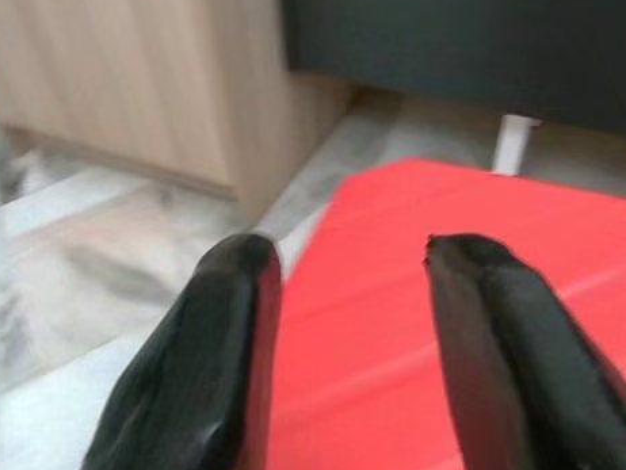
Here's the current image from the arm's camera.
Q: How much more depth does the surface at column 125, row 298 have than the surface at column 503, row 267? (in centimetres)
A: 77.2 cm.
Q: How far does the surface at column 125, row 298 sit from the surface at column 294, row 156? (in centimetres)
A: 39.2 cm.
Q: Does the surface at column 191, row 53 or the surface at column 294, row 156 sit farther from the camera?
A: The surface at column 294, row 156.
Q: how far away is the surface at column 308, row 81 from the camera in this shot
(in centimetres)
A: 97.7 cm.
